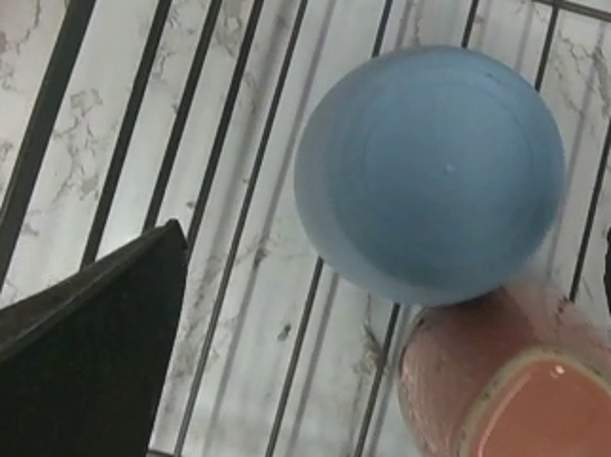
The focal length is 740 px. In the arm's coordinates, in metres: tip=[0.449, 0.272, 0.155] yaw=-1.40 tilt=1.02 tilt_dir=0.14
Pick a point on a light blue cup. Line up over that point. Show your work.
Light blue cup: pixel (429, 154)
Spot straight below the gripper: (391, 245)
Gap right in the picture ≈ 0.007 m
Gap up in the picture ≈ 0.019 m
Picture right, in the arm's axes = (cos(yaw), sin(yaw)) = (cos(-1.40), sin(-1.40)) = (0.170, -0.985)
Picture up, in the arm's axes = (-sin(yaw), cos(yaw)) = (0.985, 0.170)
Move = gap right · picture right + gap up · picture up = 0.007 · (0.170, -0.985) + 0.019 · (0.985, 0.170) = (0.020, -0.004) m
Goal = tip + move = (0.449, 0.272) + (0.020, -0.004) = (0.469, 0.268) m
Distance to move = √(0.020² + (-0.004)²) = 0.02040 m
Lined up before moving (within 0.02 m)? 0.02040 ≥ 0.02, so no
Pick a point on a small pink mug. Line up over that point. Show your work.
Small pink mug: pixel (513, 395)
Spot straight below the gripper: (391, 245)
Gap right in the picture ≈ 0.028 m
Gap up in the picture ≈ -0.035 m
Picture right, in the arm's axes = (cos(yaw), sin(yaw)) = (cos(-1.40), sin(-1.40)) = (0.170, -0.985)
Picture up, in the arm's axes = (-sin(yaw), cos(yaw)) = (0.985, 0.170)
Move = gap right · picture right + gap up · picture up = 0.028 · (0.170, -0.985) + (-0.035) · (0.985, 0.170) = (-0.030, -0.034) m
Goal = tip + move = (0.449, 0.272) + (-0.030, -0.034) = (0.419, 0.238) m
Distance to move = √((-0.030)² + (-0.034)²) = 0.045 m
Lined up before moving (within 0.02 m)? 0.045 ≥ 0.02, so no
